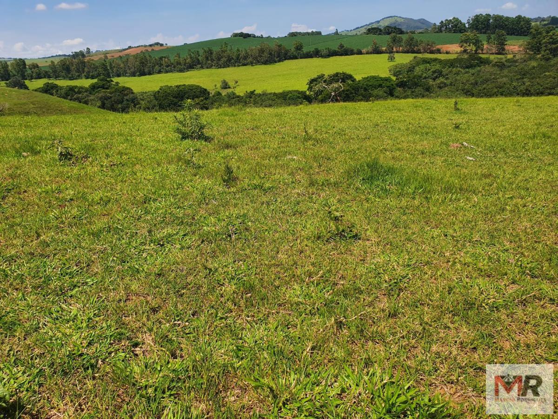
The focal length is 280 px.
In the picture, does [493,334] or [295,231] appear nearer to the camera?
[493,334]

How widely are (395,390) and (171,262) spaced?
9.39ft

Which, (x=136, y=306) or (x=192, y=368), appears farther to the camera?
(x=136, y=306)

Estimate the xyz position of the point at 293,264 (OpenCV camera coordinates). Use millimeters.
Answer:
(194, 730, 3756)

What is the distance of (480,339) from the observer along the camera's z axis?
2.66 m

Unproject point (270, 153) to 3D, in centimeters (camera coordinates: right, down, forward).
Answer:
(-25, -162, 825)

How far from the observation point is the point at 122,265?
3.64 m

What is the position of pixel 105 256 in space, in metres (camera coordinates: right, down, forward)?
(-2.33, 0.63, 3.80)

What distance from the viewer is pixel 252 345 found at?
2.61m

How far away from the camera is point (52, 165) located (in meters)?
6.63

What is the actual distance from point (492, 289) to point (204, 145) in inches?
313

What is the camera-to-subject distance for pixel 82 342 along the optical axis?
8.46 feet

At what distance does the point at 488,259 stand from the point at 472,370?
1904 millimetres

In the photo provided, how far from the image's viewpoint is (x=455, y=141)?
968 cm

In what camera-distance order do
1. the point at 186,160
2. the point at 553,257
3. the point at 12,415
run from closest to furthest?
1. the point at 12,415
2. the point at 553,257
3. the point at 186,160

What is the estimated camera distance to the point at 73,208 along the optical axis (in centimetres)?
491

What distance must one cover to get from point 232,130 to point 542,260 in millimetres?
9933

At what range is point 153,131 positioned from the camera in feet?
33.8

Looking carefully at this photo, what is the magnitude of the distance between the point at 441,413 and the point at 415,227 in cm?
293

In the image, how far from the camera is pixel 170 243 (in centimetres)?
418

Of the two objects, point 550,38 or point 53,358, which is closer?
point 53,358

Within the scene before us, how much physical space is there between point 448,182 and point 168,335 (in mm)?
6008

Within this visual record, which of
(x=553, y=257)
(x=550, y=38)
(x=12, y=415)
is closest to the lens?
(x=12, y=415)
